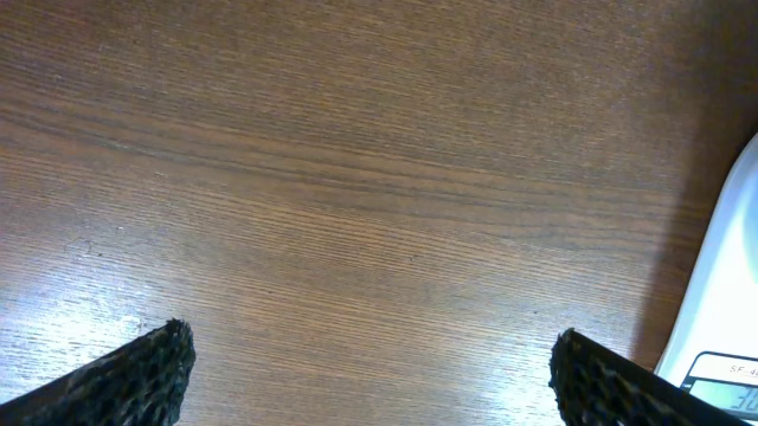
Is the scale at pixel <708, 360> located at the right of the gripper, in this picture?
Yes
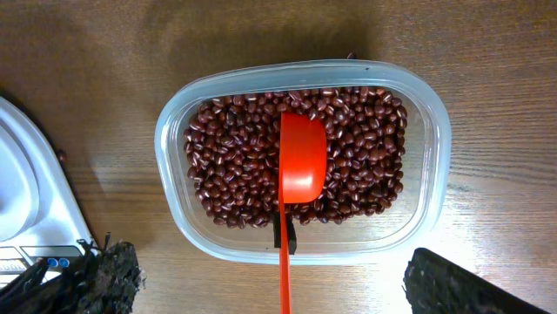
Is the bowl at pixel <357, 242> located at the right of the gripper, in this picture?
Yes
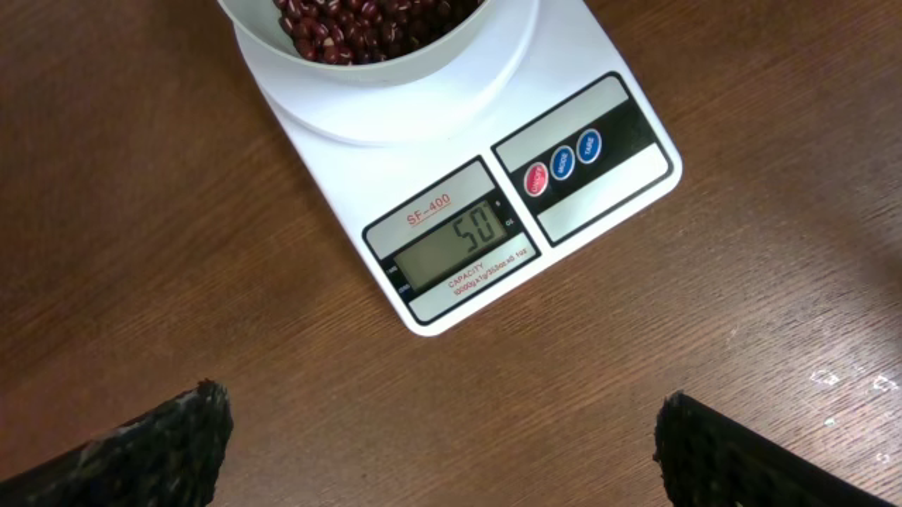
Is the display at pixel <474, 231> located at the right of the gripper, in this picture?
Yes
